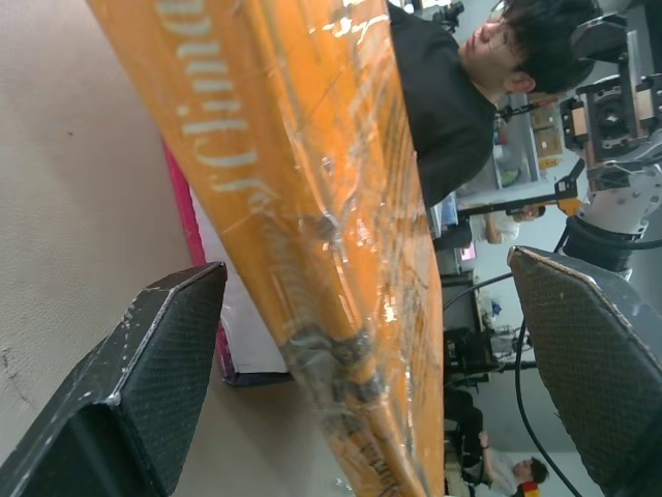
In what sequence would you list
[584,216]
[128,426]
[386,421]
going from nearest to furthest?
[128,426], [386,421], [584,216]

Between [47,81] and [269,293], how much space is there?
0.085 m

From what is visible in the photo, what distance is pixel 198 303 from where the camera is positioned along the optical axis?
0.081 m

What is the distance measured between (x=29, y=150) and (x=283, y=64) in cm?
7.5

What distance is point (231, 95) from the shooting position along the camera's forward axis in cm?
6.3

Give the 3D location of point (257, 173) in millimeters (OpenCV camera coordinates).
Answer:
(-12, -13, 67)

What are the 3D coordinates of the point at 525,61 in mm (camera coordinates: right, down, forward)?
(420, -408, 872)

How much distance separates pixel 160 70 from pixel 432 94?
972 millimetres

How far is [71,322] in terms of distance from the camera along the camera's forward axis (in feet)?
0.325

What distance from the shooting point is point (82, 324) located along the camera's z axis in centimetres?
10.1

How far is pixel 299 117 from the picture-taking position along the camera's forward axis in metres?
0.065

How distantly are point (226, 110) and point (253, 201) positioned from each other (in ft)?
0.050

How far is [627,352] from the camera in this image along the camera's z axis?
61mm

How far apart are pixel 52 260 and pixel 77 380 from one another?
0.165 feet

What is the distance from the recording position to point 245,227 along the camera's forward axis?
73 mm

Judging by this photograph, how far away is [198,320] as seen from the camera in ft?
0.263

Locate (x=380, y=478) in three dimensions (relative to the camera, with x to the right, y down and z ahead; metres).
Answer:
(0.011, 0.053, 0.094)

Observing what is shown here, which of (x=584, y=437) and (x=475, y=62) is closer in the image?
(x=584, y=437)

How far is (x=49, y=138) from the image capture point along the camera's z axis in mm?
102

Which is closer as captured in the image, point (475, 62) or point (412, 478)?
point (412, 478)

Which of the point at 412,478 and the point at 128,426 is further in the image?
the point at 412,478

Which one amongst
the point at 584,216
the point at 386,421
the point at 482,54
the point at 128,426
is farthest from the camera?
the point at 482,54
